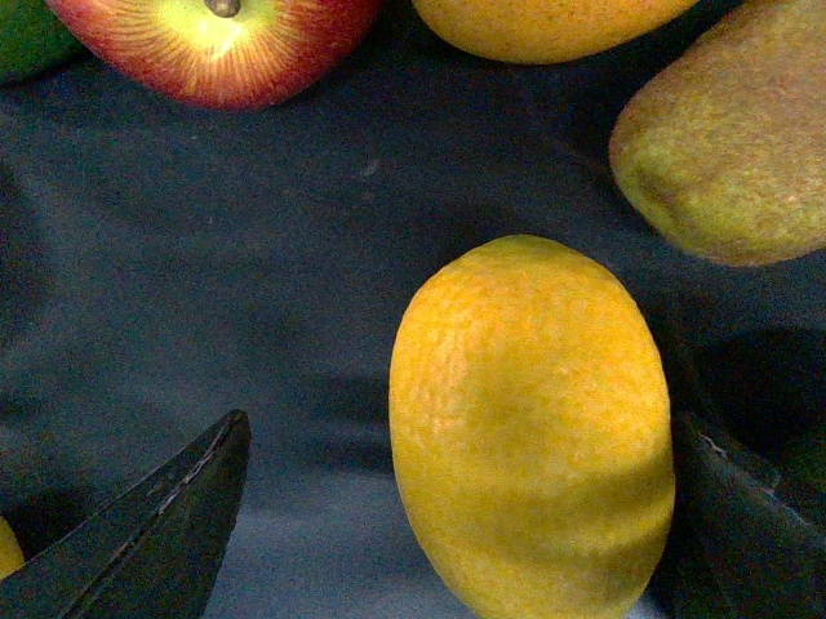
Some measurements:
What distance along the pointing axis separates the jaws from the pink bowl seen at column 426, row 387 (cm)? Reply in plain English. The camera can't see the pink bowl from here.
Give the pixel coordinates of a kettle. This photo doesn't show any kettle.
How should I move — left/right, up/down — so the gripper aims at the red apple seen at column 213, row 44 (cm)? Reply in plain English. Slide 5 cm left and 7 cm up.
